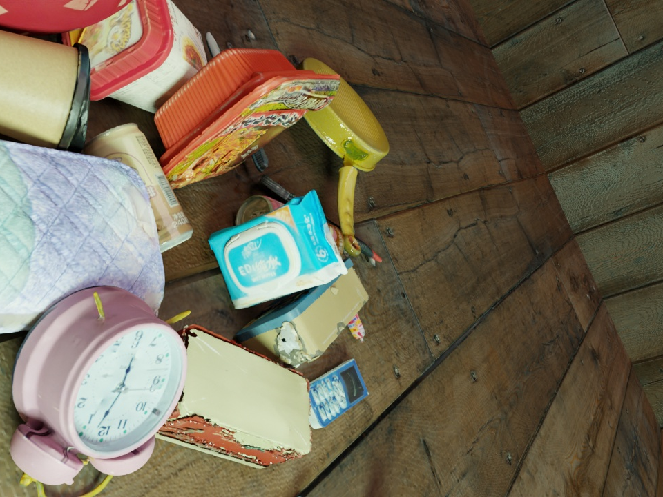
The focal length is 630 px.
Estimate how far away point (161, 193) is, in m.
0.554
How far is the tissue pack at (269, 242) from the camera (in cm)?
65.2
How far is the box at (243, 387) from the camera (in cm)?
57.1
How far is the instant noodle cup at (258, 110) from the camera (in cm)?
64.4
